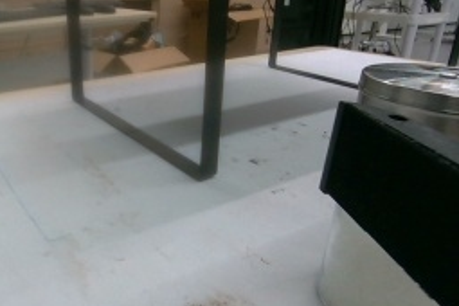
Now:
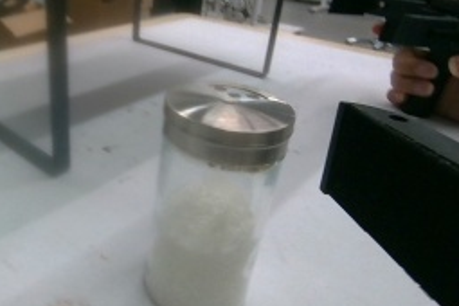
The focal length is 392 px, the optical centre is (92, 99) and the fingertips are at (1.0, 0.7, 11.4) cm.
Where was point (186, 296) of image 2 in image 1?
out of view
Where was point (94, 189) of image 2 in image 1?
[245, 196]
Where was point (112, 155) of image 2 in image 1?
[261, 167]
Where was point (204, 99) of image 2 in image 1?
[411, 74]
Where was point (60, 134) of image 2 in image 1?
[210, 140]
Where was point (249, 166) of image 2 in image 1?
out of view
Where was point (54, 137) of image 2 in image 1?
[204, 143]
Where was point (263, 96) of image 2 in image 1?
out of view
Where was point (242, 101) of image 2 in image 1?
out of view
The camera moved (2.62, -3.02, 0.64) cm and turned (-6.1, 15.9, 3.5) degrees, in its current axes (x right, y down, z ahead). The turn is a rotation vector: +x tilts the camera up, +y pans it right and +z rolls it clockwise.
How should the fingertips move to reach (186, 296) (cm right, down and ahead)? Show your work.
Same point in image 1: out of view, so can't triangulate
Depth by eye ~ 16.8 cm
Right of the camera = (x - centre x) * depth / focal length = (186 - 92) * 16.8 / 392 = 4.0 cm
Down from the camera = (y - centre y) * depth / focal length = (296 - 99) * 16.8 / 392 = 8.4 cm
From the fingertips = (right, down, depth) - fingertips = (4.0, 8.4, 16.8) - (1.0, 0.7, 11.4) = (3.0, 7.7, 5.4) cm
Between the fingers? no
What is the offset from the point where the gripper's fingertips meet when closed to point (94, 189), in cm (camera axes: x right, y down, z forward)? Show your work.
Same point in image 1: (245, 196)
Lens distortion: small
With the camera's turn undone = (245, 196) rotated by (6.1, -15.9, -3.5) degrees = (131, 142)
Disparity in y = 142 - 189 = -47 px
Pixels from centre = 142 - 99 = 43 px
Depth = (focal length * move down - pixels from centre * move ahead) / disparity = (392 * (-3.02) - 43 * 0.64) / (-47) = (-1183.84 - 27.52) / (-47) = -1211.36 / (-47) = 25.8 cm
Right of the camera = (x - centre x) * depth / focal length = (94 - 92) * 25.8 / 392 = 0.1 cm
Down from the camera = (y - centre y) * depth / focal length = (189 - 99) * 25.8 / 392 = 5.9 cm
From the fingertips = (right, down, depth) - fingertips = (0.1, 5.9, 25.8) - (1.0, 0.7, 11.4) = (-0.9, 5.2, 14.4) cm
Between the fingers? no
